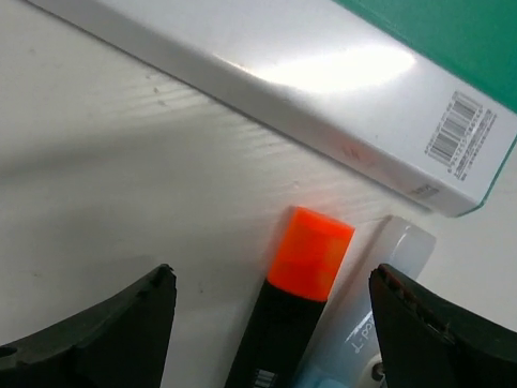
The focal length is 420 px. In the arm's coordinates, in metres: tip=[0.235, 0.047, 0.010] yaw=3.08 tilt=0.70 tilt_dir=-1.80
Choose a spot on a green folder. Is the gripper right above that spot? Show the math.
Green folder: at (443, 12)
Going straight down, the gripper lands at: (262, 253)
Error right in the picture: about 0.061 m
Error up in the picture: about 0.090 m
Picture right, in the arm's axes = (cos(yaw), sin(yaw)) = (cos(3.08), sin(3.08)) = (-0.998, 0.062)
Picture up, in the arm's axes = (-sin(yaw), cos(yaw)) = (-0.062, -0.998)
Move = error right * picture right + error up * picture up = 0.061 * (-0.998, 0.062) + 0.090 * (-0.062, -0.998) = (-0.066, -0.086) m
Target = tip + move = (0.235, 0.047) + (-0.066, -0.086) = (0.169, -0.039) m
Distance to move = sqrt((-0.066)^2 + (-0.086)^2) = 0.108 m
Lined up (within 0.02 m)? 0.108 >= 0.02, so no
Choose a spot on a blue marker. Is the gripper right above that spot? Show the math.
Blue marker: at (340, 375)
Going straight down, the gripper lands at: (262, 253)
Error right in the picture: about 0.031 m
Error up in the picture: about -0.051 m
Picture right, in the arm's axes = (cos(yaw), sin(yaw)) = (cos(3.08), sin(3.08)) = (-0.998, 0.062)
Picture up, in the arm's axes = (-sin(yaw), cos(yaw)) = (-0.062, -0.998)
Move = error right * picture right + error up * picture up = 0.031 * (-0.998, 0.062) + (-0.051) * (-0.062, -0.998) = (-0.028, 0.053) m
Target = tip + move = (0.235, 0.047) + (-0.028, 0.053) = (0.207, 0.100) m
Distance to move = sqrt((-0.028)^2 + 0.053^2) = 0.060 m
Lined up (within 0.02 m)? 0.060 >= 0.02, so no
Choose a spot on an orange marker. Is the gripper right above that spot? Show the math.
Orange marker: at (288, 321)
Going straight down, the gripper lands at: (262, 253)
Error right in the picture: about 0.009 m
Error up in the picture: about -0.025 m
Picture right, in the arm's axes = (cos(yaw), sin(yaw)) = (cos(3.08), sin(3.08)) = (-0.998, 0.062)
Picture up, in the arm's axes = (-sin(yaw), cos(yaw)) = (-0.062, -0.998)
Move = error right * picture right + error up * picture up = 0.009 * (-0.998, 0.062) + (-0.025) * (-0.062, -0.998) = (-0.007, 0.026) m
Target = tip + move = (0.235, 0.047) + (-0.007, 0.026) = (0.228, 0.073) m
Distance to move = sqrt((-0.007)^2 + 0.026^2) = 0.027 m
Lined up (within 0.02 m)? 0.027 >= 0.02, so no
